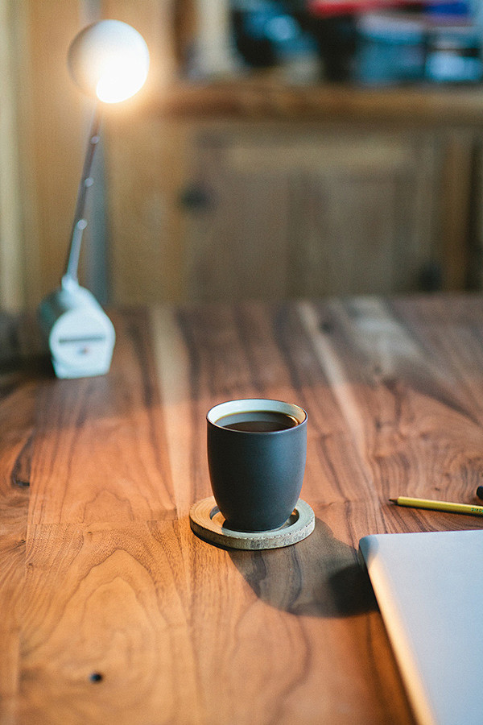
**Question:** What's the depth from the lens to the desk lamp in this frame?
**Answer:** Maybe 1.31 m.

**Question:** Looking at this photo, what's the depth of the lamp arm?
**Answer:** 1.30 m from the camera.

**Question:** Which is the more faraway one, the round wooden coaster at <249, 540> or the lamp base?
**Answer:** It's the lamp base.

